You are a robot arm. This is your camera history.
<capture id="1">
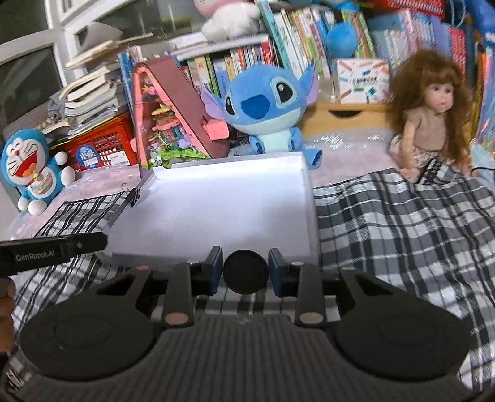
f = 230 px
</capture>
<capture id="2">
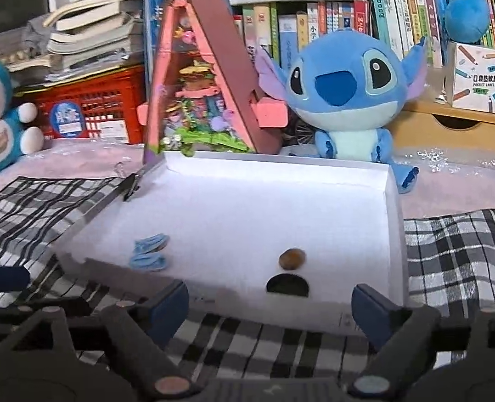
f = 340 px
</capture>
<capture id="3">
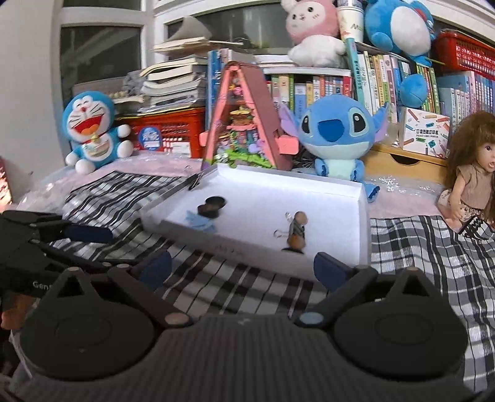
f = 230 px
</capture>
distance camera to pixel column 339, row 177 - 39.8cm
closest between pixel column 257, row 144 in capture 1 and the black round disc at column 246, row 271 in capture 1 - the black round disc at column 246, row 271 in capture 1
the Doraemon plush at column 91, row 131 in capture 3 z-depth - 54.1cm
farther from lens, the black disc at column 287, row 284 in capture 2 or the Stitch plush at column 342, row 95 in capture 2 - the Stitch plush
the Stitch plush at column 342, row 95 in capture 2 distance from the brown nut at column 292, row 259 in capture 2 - 18.8cm
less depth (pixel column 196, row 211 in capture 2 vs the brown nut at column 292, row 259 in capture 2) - the brown nut at column 292, row 259 in capture 2
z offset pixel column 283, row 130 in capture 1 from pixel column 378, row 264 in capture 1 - 16.3cm
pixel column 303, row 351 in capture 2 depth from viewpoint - 21.3cm
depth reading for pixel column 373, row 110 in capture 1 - 41.1cm
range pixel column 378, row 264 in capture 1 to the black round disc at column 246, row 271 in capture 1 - 16.9cm
